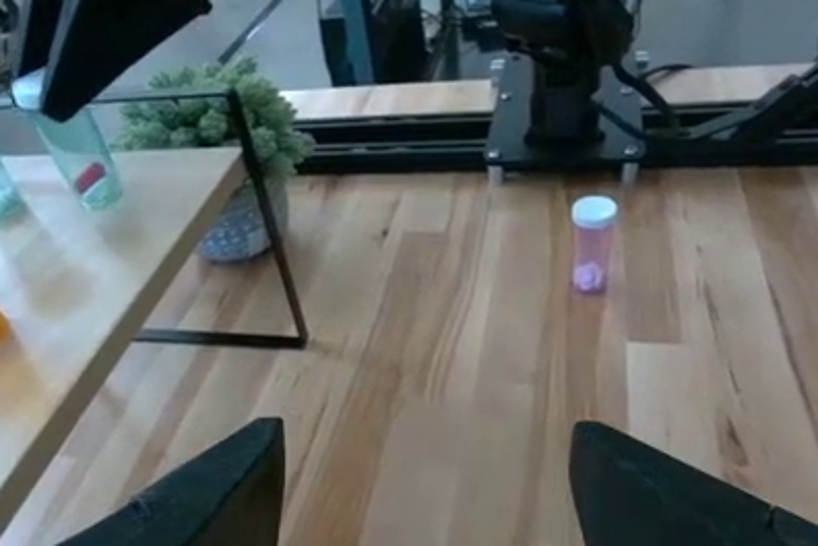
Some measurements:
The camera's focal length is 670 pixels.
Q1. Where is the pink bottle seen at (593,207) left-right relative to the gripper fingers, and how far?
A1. right by 121 mm

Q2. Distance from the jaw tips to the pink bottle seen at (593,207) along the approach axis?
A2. 321 mm

